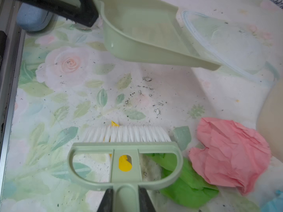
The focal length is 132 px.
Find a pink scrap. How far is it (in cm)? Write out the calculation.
Pixel: (230, 155)
Opposite edges: (219, 185), (240, 123)
Size in pixels = sqrt((240 - 219)^2 + (185 - 123)^2) = 65 px
Actual size ≈ 8.8 cm
Depth = focal length * actual size / size in pixels = 132 * 8.8 / 65 = 17.9 cm
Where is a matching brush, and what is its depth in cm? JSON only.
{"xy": [124, 157], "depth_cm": 11.9}
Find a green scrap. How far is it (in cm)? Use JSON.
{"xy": [185, 185], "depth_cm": 17.5}
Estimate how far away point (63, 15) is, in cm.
11.5
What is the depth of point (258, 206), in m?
0.17
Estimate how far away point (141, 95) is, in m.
0.24
